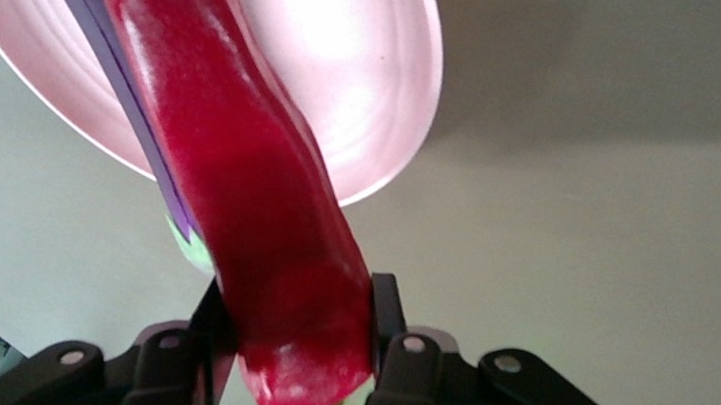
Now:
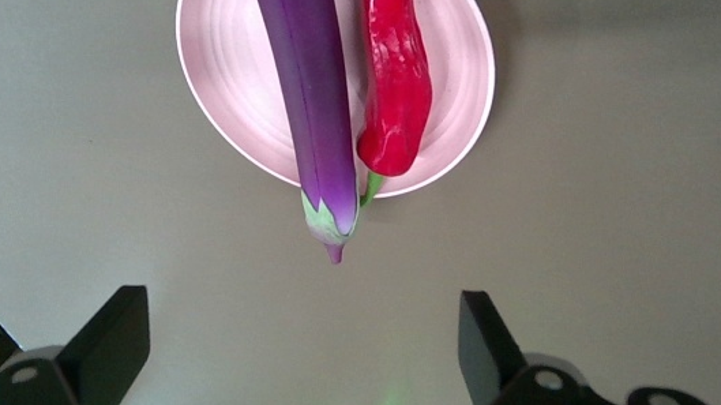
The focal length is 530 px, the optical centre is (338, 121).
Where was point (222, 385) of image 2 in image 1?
hidden
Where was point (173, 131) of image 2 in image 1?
[36, 112]
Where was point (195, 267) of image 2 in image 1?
[117, 267]
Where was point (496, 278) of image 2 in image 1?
[478, 305]
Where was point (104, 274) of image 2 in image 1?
[28, 267]
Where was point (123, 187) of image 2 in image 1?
[8, 177]
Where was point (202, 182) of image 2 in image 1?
[91, 174]
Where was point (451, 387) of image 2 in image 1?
out of view
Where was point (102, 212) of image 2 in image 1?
out of view
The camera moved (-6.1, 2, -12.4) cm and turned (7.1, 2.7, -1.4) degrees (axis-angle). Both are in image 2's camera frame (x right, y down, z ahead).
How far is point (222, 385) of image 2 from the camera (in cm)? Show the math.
Match in image 1: hidden, so can't triangulate
Estimated depth ≈ 65.9 cm
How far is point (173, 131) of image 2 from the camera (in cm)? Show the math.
Match in image 1: (36, 112)
Lens distortion: small
Corrected for the turn = (36, 112) rotated by (-7.1, -2.7, 1.4) degrees = (0, 171)
Parallax in x = 0 − 173 = -173 px
Pixels from centre = 0 − 338 = -338 px
Depth = (focal length × move right − pixels from centre × move ahead) / parallax = (530 × (-6.1) − (-338) × (-12.4)) / (-173) = (-3233 − 4191.2) / (-173) = -7424.2 / (-173) = 42.9 cm
